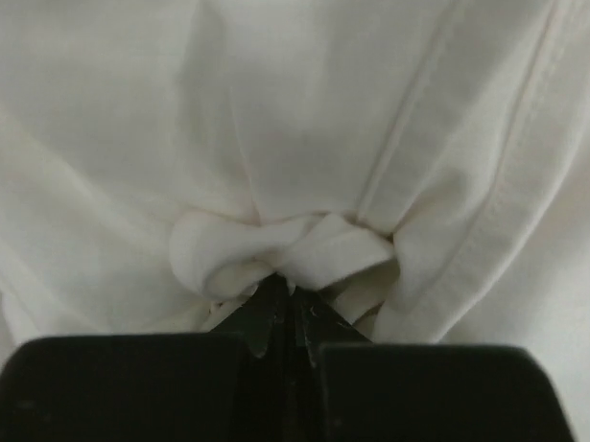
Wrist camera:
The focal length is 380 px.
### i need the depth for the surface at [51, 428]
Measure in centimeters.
3.0 centimeters

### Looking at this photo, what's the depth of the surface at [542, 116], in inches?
4.2 inches

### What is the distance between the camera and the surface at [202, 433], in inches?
1.3 inches

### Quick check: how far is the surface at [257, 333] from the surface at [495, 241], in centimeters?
7.5 centimeters

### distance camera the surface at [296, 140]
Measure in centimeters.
11.4 centimeters

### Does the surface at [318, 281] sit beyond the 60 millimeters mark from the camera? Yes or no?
yes

